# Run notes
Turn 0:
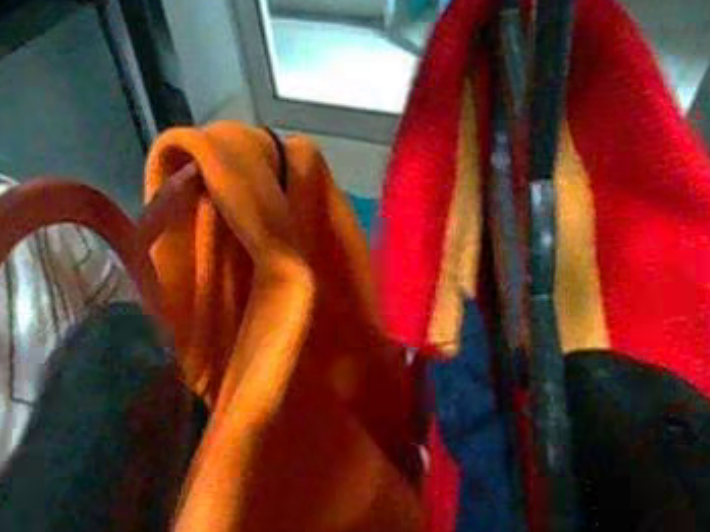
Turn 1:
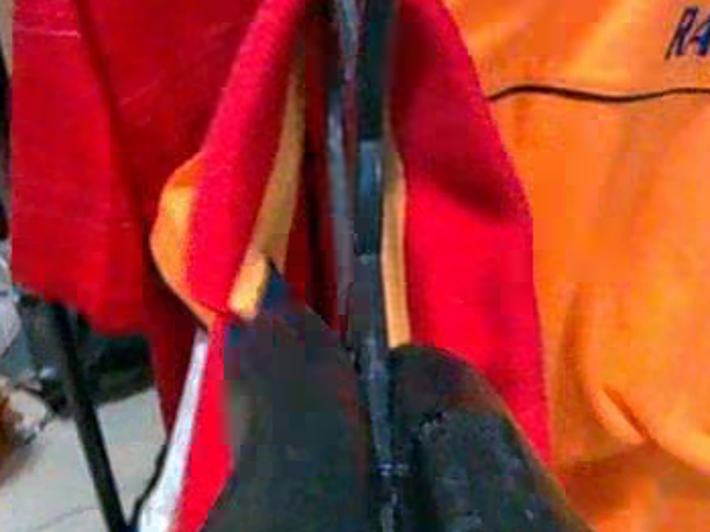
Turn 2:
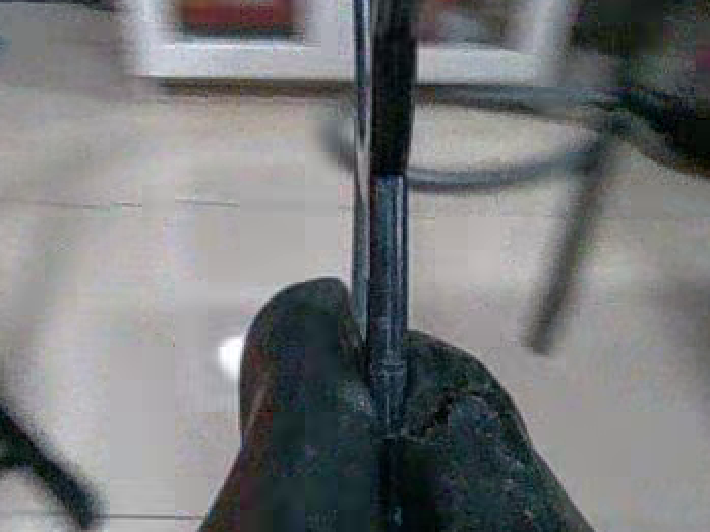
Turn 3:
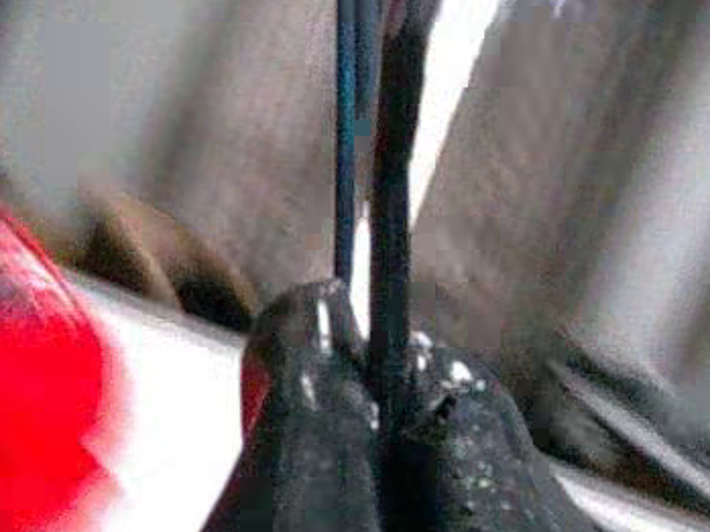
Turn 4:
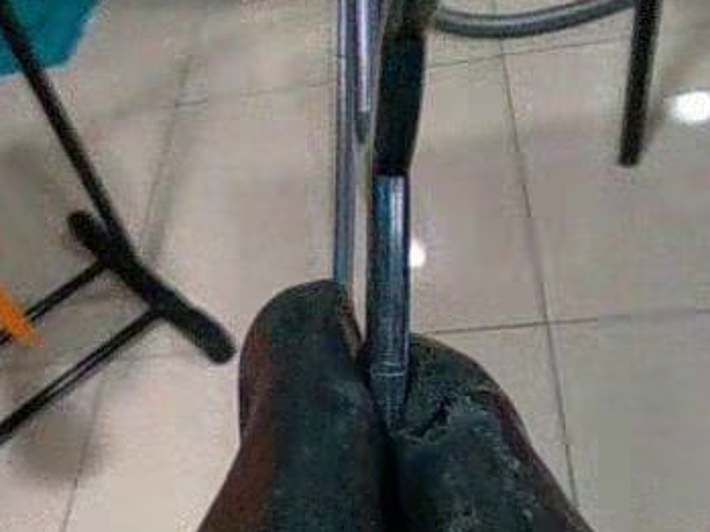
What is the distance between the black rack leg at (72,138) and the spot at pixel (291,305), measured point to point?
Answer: Straight line: 35.3 inches.
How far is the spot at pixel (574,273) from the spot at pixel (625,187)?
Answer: Around 5.9 inches, point to point.
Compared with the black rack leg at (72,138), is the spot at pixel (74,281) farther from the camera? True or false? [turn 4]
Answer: True.
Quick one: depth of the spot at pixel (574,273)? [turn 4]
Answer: Roughly 38.4 inches.
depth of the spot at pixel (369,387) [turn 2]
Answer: The depth is 3.1 inches.
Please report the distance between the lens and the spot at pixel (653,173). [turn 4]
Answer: Around 41.3 inches.
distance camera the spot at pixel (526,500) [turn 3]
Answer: Around 2.6 inches.
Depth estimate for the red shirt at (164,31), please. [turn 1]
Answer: 16.1 inches, roughly.
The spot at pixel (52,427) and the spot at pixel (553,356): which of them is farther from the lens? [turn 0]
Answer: The farther one is the spot at pixel (553,356).
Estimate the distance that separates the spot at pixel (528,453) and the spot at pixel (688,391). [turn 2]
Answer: Just about 39.0 inches.
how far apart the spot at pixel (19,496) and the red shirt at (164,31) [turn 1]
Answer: That's roughly 30.7 inches.
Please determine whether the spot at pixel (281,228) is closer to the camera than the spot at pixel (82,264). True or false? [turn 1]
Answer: True.
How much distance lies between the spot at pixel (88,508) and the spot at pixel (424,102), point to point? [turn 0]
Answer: It comes to 4.3 inches.
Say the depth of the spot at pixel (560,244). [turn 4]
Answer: Depth: 39.6 inches.
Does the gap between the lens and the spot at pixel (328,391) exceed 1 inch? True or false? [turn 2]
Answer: True.
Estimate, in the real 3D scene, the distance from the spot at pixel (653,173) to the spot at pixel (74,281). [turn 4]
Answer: Around 30.5 inches.
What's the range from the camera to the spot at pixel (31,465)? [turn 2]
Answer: 32.5 inches.
